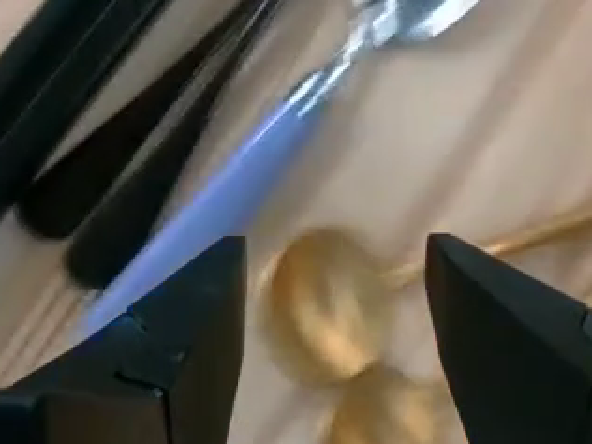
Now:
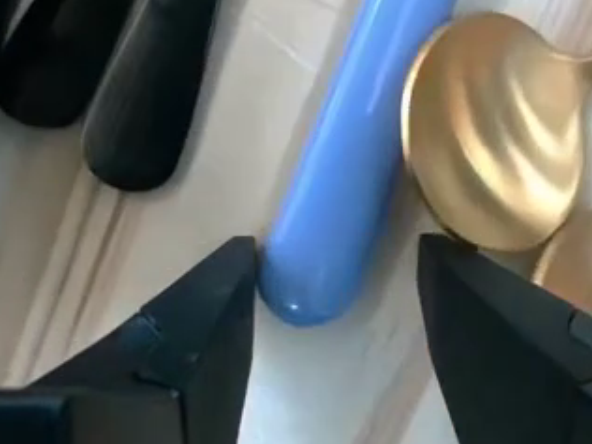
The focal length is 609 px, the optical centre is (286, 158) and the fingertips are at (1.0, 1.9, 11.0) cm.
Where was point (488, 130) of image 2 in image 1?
[322, 304]
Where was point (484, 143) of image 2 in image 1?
[315, 313]
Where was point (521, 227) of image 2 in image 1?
[331, 369]
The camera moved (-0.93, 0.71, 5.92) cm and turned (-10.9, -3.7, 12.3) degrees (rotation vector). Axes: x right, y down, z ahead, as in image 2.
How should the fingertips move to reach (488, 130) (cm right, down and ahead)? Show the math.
Same point in image 1: (322, 304)
Lens distortion: small
Without the rotation = (322, 304) rotated by (10.9, 3.7, -12.3) degrees = (378, 172)
Parallax in x = 378 − 488 = -110 px
Pixels from centre = 378 − 286 = 92 px
Depth = (focal length × move right − pixels from centre × move ahead) ÷ parallax = (609 × (-0.93) − 92 × 5.92) ÷ (-110) = (-566.37 − 544.64) ÷ (-110) = -1111.01 ÷ (-110) = 10.1 cm
Right of the camera = (x − centre x) × depth ÷ focal length = (488 − 286) × 10.1 ÷ 609 = 3.4 cm
Down from the camera = (y − centre y) × depth ÷ focal length = (130 − 158) × 10.1 ÷ 609 = -0.5 cm
From the fingertips = (right, down, depth) − fingertips = (3.4, -0.5, 10.1) − (1.0, 1.9, 11.0) = (2.4, -2.4, -0.9) cm
Would closing now pinch that exact spot? no
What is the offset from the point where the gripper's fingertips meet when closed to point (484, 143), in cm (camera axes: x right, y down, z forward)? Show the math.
Same point in image 1: (315, 313)
Lens distortion: small
Without the rotation = (315, 313) rotated by (10.9, 3.7, -12.3) degrees = (373, 182)
Parallax in x = 373 − 484 = -111 px
Pixels from centre = 373 − 286 = 87 px
Depth = (focal length × move right − pixels from centre × move ahead) ÷ parallax = (609 × (-0.93) − 87 × 5.92) ÷ (-111) = (-566.37 − 515.04) ÷ (-111) = -1081.41 ÷ (-111) = 9.7 cm
Right of the camera = (x − centre x) × depth ÷ focal length = (484 − 286) × 9.7 ÷ 609 = 3.2 cm
Down from the camera = (y − centre y) × depth ÷ focal length = (143 − 158) × 9.7 ÷ 609 = -0.2 cm
From the fingertips = (right, down, depth) − fingertips = (3.2, -0.2, 9.7) − (1.0, 1.9, 11.0) = (2.2, -2.1, -1.3) cm
Would closing now pinch that exact spot? no
